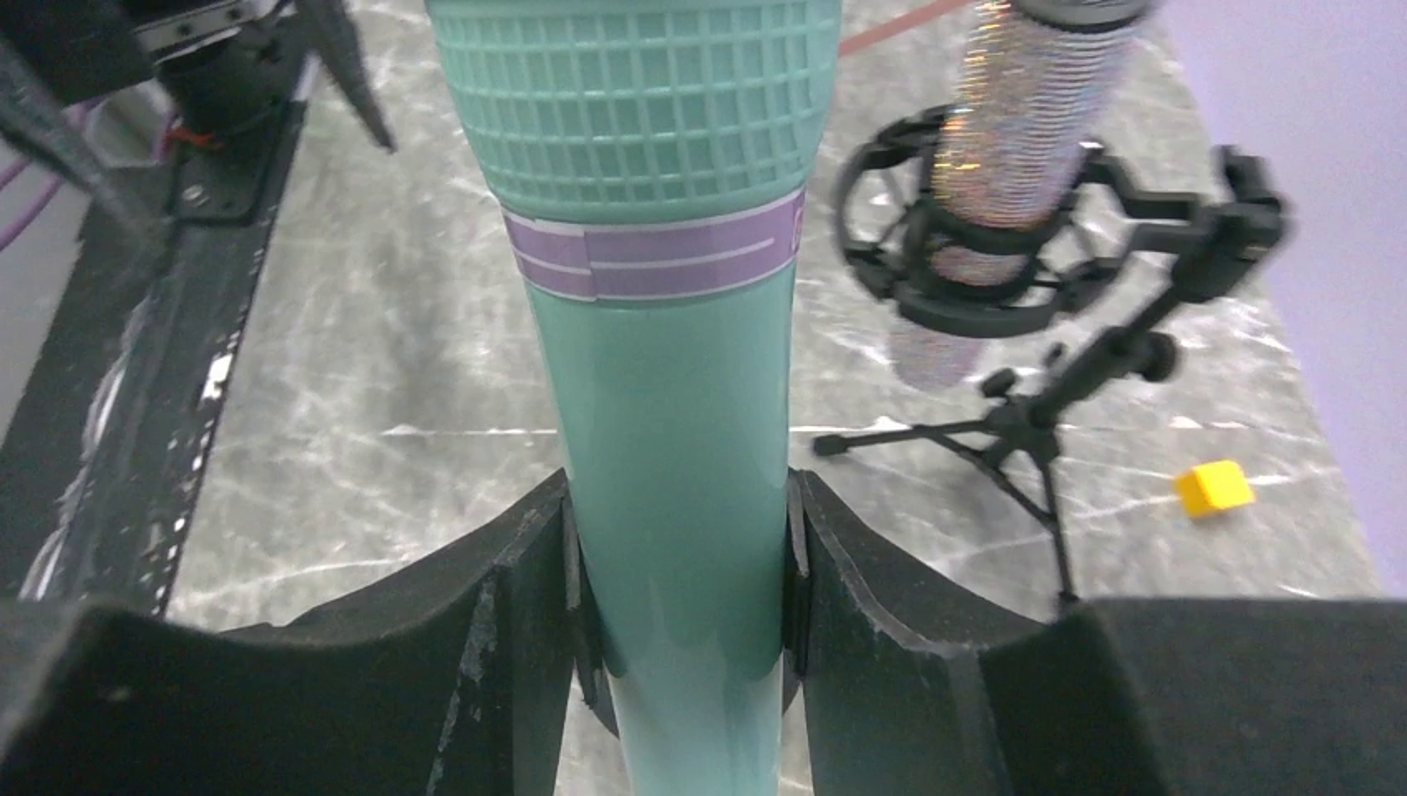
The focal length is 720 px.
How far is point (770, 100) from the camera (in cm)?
7.2
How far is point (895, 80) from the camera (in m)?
0.578
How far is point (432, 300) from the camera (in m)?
0.483
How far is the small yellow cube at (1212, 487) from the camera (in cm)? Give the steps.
Real span ≈ 3.1 cm
Opposite edges: (1203, 464), (1224, 515)
Apparent span = sqrt((1224 - 1203)^2 + (515 - 464)^2) = 55 px
Depth = focal length * real span / apparent span = 720 * 3.1 / 55 = 40.6 cm
